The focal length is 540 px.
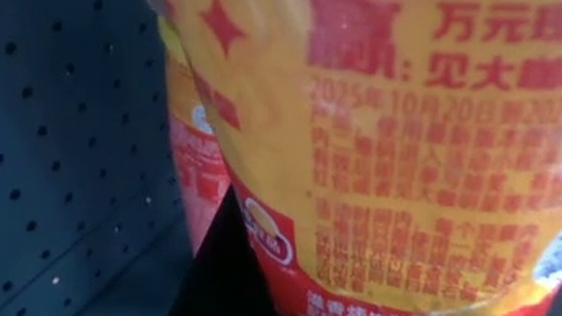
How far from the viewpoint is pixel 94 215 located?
331 millimetres

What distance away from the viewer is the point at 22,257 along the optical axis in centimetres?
29.6

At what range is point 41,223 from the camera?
299mm

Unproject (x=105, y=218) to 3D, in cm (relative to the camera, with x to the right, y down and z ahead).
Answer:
(-10.4, 3.7, 34.0)

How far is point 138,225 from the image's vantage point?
369mm

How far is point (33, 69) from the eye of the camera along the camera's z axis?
0.261 meters

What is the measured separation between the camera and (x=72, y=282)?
0.336 m

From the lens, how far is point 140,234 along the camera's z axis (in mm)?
374

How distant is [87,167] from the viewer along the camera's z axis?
1.028ft

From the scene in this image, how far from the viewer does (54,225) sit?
1.007 ft

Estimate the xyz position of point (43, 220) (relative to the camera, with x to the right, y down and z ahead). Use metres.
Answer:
(-0.124, 0.033, 0.299)
